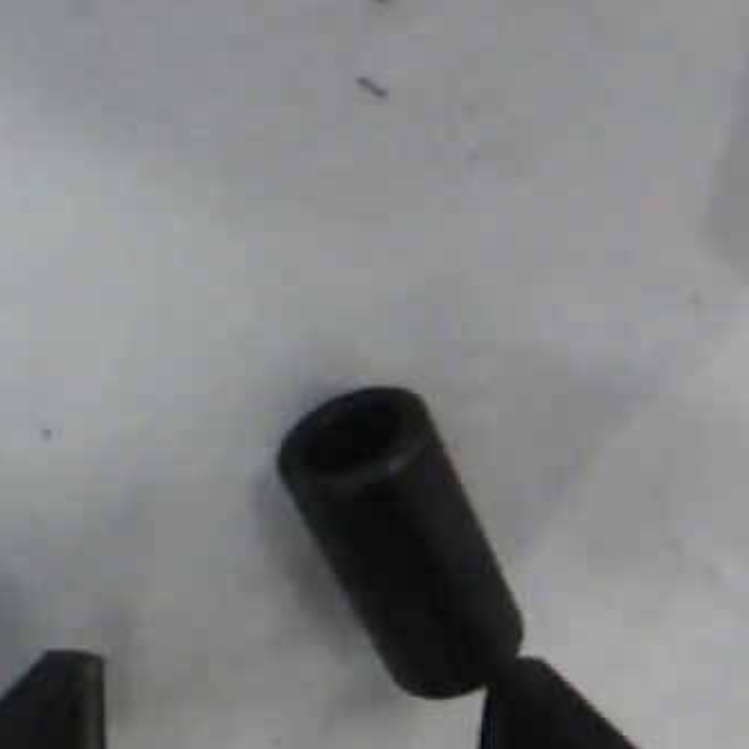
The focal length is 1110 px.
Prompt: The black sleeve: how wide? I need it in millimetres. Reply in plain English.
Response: I'd say 18 mm.

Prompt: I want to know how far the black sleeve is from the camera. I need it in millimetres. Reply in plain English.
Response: Looks like 118 mm.

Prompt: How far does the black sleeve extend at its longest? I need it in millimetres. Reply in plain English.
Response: That's around 38 mm.

